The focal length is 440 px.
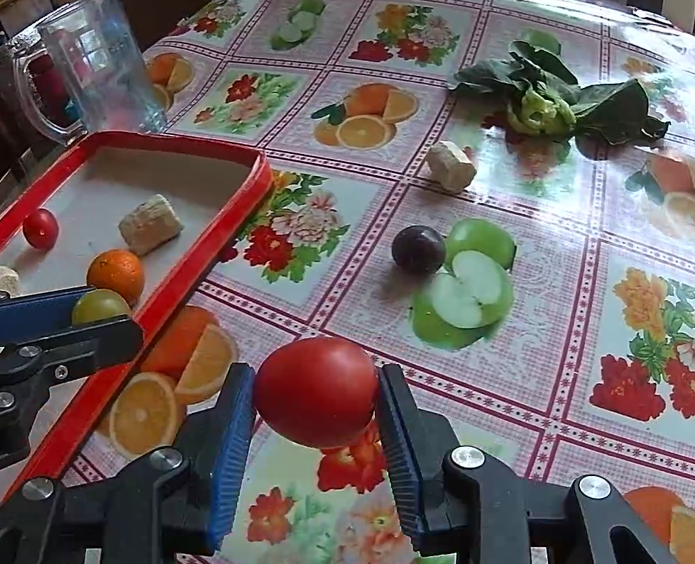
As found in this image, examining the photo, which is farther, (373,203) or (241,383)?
(373,203)

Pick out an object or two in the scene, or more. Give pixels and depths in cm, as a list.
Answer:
- glossy red tomato (316, 391): 10.5 cm

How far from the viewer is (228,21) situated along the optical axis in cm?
42.0

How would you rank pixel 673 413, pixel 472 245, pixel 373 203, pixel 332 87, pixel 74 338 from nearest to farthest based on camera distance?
pixel 74 338 < pixel 673 413 < pixel 472 245 < pixel 373 203 < pixel 332 87

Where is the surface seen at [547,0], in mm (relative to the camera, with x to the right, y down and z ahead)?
(217, -288, 352)

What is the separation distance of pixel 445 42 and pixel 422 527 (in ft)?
1.299

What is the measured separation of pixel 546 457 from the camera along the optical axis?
160mm

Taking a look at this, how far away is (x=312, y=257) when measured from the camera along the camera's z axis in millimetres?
245

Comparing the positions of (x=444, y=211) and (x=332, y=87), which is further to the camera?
(x=332, y=87)

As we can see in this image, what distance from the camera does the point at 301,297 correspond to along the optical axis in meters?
0.228

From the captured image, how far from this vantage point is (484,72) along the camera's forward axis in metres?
0.318

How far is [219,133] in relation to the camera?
13.77 inches

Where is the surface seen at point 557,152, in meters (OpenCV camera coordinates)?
(0.149, -0.088, 0.273)

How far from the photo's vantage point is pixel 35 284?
259 mm

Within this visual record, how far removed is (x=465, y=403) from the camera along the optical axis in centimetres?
18.2

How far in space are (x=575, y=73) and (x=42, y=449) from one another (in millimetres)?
451

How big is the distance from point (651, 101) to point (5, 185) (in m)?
0.735
